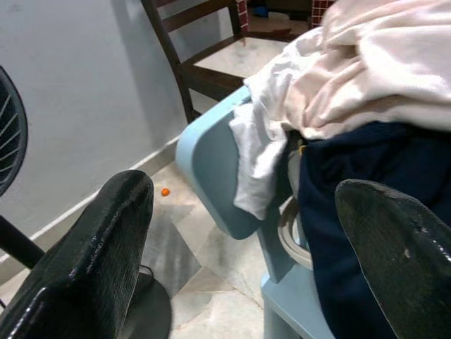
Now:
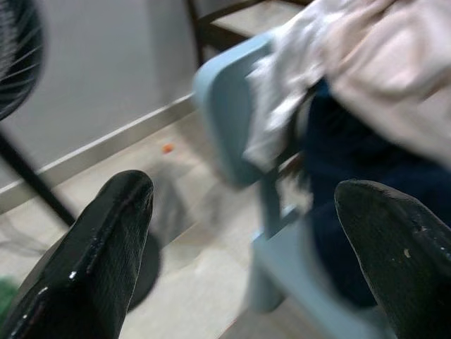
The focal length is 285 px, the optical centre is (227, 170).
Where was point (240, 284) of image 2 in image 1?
[257, 328]
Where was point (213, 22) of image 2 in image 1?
[194, 66]
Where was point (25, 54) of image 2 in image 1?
[8, 139]
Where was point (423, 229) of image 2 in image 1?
on the gripper
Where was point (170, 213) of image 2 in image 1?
[175, 260]
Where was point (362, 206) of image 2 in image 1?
on the gripper
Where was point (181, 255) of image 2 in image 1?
[191, 303]
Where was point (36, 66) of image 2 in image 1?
[20, 148]
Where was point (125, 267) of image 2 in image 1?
on the gripper
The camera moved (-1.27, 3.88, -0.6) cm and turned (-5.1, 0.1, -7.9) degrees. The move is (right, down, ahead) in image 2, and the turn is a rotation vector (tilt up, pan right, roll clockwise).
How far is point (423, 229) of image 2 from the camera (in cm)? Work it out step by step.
Same point in image 1: it moves with the camera, so can't triangulate
Depth ≈ 6.3 cm
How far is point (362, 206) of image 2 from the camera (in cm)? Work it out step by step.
Same point in image 1: it moves with the camera, so can't triangulate
Depth ≈ 8.5 cm
